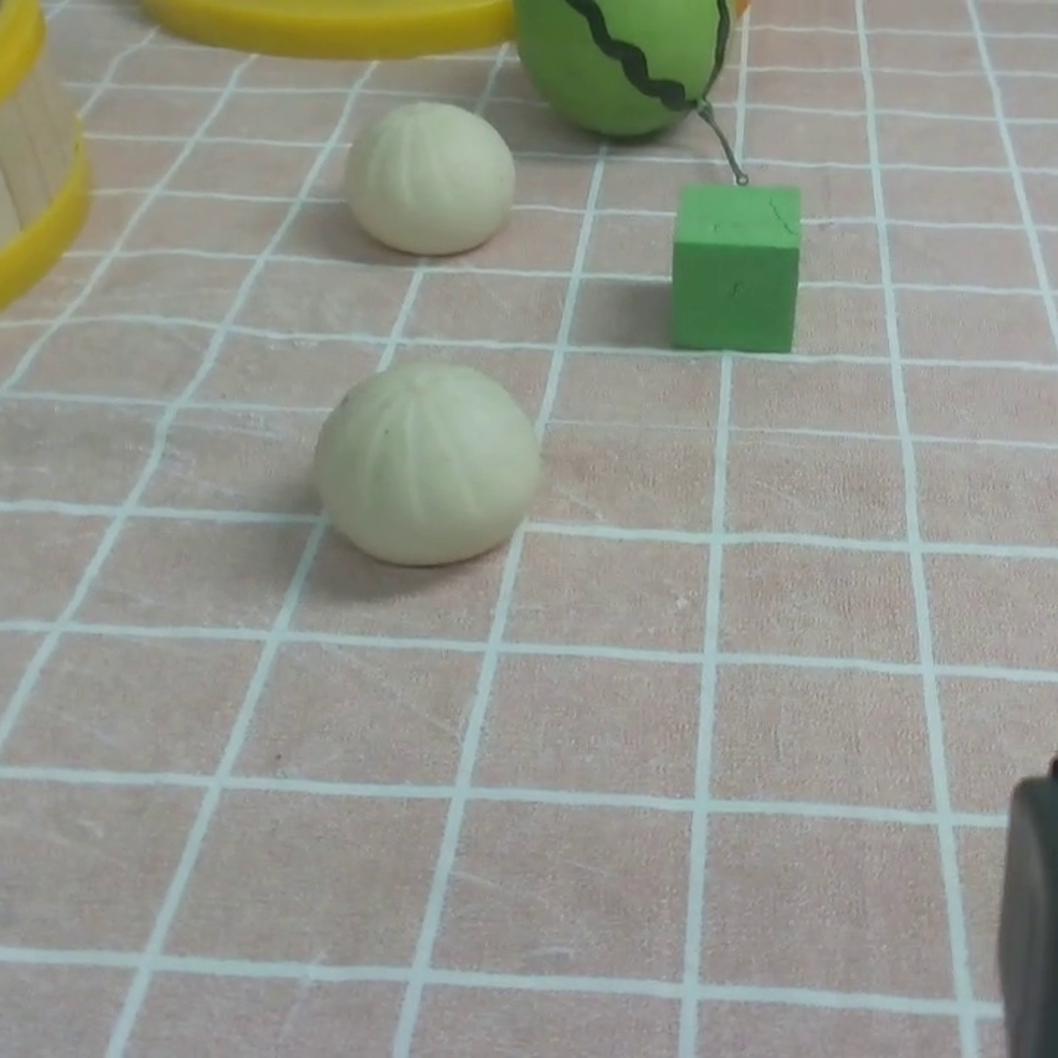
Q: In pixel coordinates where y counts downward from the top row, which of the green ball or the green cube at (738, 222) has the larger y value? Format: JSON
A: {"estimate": "the green cube"}
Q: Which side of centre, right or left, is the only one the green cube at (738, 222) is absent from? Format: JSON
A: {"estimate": "left"}
